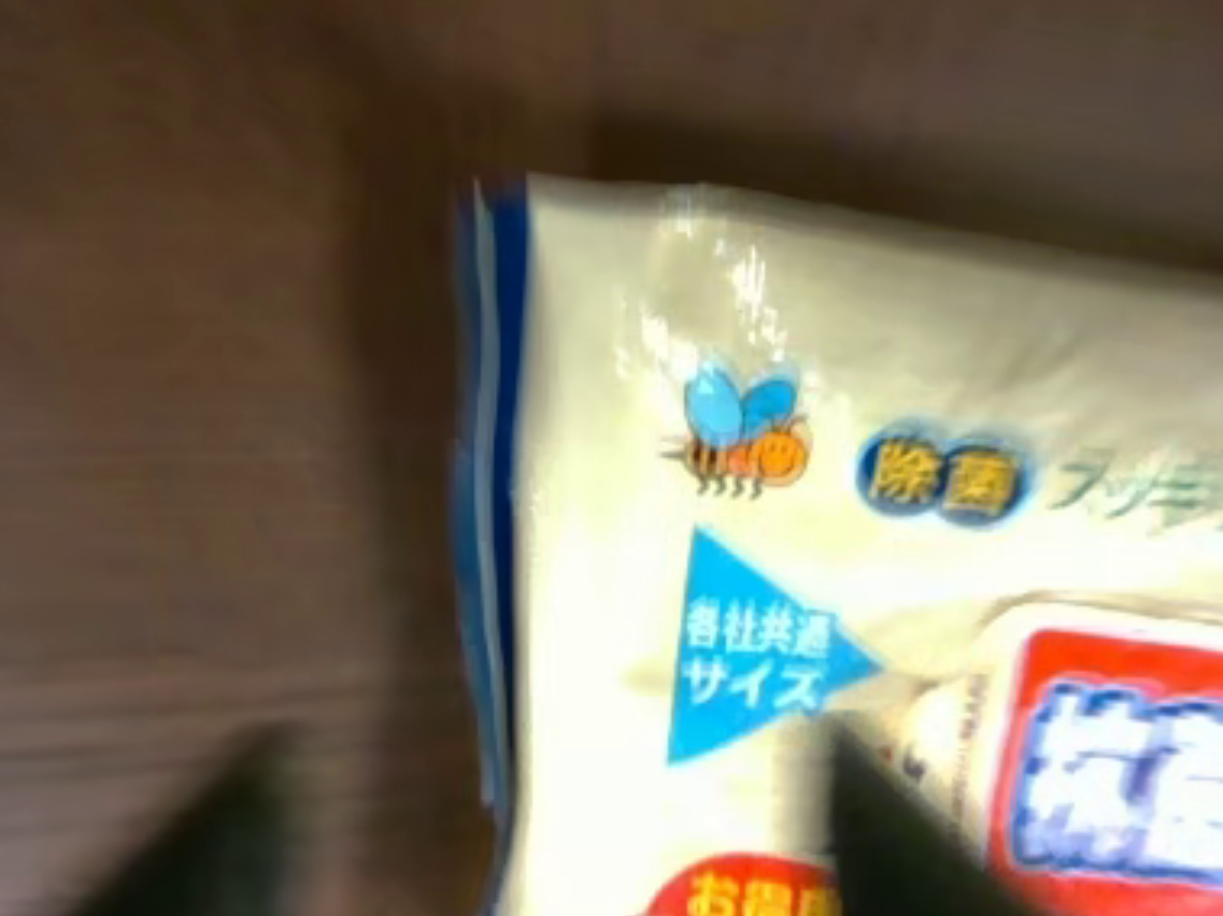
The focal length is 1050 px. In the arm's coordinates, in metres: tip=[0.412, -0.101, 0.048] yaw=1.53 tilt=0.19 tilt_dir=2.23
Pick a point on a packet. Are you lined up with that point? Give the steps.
Packet: pixel (1114, 524)
Where the gripper would land: (507, 562)
Gap right in the picture ≈ 0.076 m
Gap up in the picture ≈ 0.006 m
Picture right, in the arm's axes = (cos(yaw), sin(yaw)) = (cos(1.53), sin(1.53)) = (0.041, 0.999)
Picture up, in the arm's axes = (-sin(yaw), cos(yaw)) = (-0.999, 0.041)
Move = gap right × picture right + gap up × picture up = 0.076 × (0.041, 0.999) + 0.006 × (-0.999, 0.041) = (-0.003, 0.076) m
Goal = tip + move = (0.412, -0.101) + (-0.003, 0.076) = (0.409, -0.025) m
Length of the move = √((-0.003)² + 0.076²) = 0.076 m
Lined up (within 0.02 m)? 0.076 ≥ 0.02, so no
